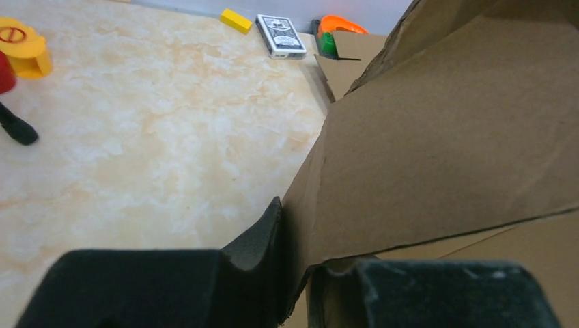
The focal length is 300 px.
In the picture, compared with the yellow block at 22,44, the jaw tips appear lower.
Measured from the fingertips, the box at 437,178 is 0.08 m away.
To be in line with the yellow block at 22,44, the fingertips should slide 0.29 m to the left.
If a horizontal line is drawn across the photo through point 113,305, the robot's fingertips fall above it.
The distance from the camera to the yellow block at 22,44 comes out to 0.31 m.
